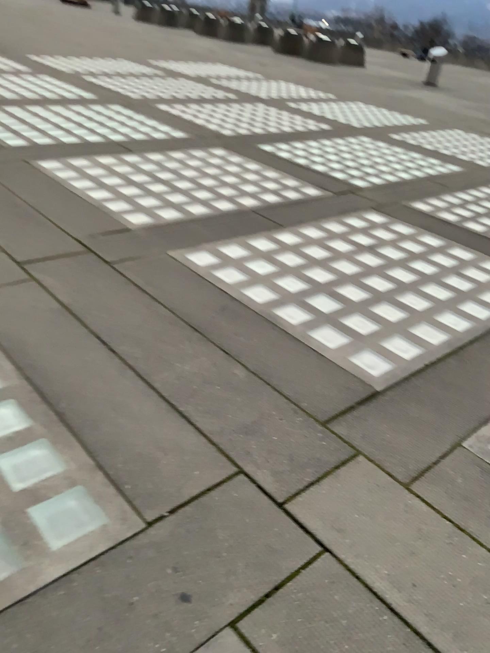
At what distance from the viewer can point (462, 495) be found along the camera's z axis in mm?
1987

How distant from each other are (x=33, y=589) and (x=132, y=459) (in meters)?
0.55

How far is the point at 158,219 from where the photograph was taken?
4.02 m

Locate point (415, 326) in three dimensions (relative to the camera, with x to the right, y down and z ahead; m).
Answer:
(0.98, 0.04, 3.10)

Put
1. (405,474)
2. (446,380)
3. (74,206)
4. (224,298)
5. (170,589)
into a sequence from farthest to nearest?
1. (74,206)
2. (224,298)
3. (446,380)
4. (405,474)
5. (170,589)

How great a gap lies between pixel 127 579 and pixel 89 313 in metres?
1.51

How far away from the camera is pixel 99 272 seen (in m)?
3.18

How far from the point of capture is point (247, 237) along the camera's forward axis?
3.93 meters

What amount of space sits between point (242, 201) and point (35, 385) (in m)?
2.83

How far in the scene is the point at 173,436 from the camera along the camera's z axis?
2.08m

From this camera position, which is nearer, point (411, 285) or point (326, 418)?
point (326, 418)

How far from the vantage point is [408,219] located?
4836mm

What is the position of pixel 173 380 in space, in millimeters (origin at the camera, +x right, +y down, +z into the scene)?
(-309, 266, 2383)

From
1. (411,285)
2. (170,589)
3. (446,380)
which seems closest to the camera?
(170,589)

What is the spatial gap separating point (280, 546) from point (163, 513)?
39cm

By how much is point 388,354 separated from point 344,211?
2270mm

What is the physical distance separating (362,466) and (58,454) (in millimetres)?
1113

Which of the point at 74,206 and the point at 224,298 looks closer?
the point at 224,298

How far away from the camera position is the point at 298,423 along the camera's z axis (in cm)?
223

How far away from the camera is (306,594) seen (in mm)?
1570

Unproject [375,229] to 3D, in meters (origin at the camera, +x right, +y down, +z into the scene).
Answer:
(1.08, -0.74, 4.47)

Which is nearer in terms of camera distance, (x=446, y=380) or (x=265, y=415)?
(x=265, y=415)

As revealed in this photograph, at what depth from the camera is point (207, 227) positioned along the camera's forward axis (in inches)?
157
